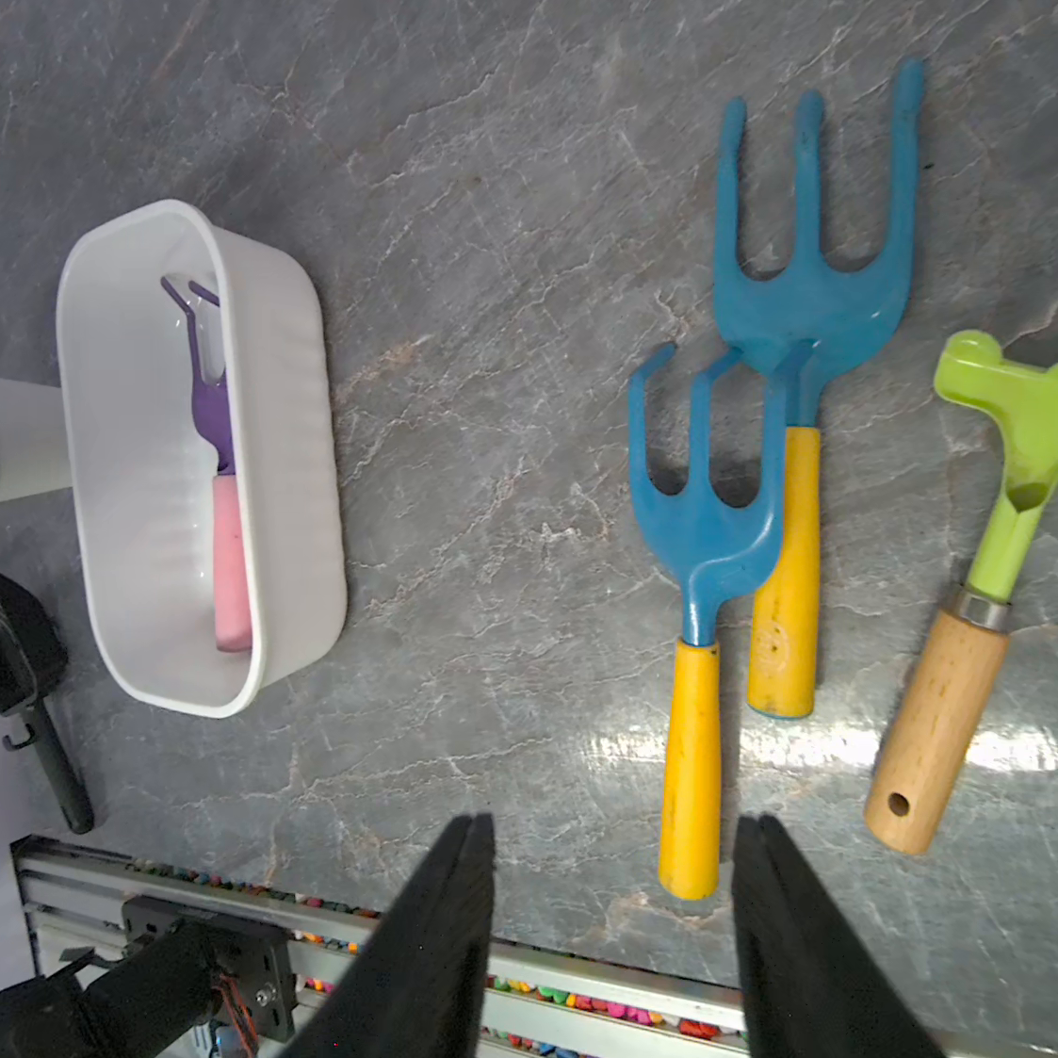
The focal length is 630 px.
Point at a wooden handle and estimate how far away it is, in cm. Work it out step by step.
Position in the image: (963, 656)
Edge pixels: (887, 844), (973, 626)
Span in pixels = √((973 - 887)² + (844 - 626)²) = 234 px
Real span ≈ 7.7 cm
Distance = focal length × real span / span in pixels = 630 × 7.7 / 234 = 20.7 cm
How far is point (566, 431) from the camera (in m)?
0.293
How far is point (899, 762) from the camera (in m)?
0.220
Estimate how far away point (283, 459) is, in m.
0.323
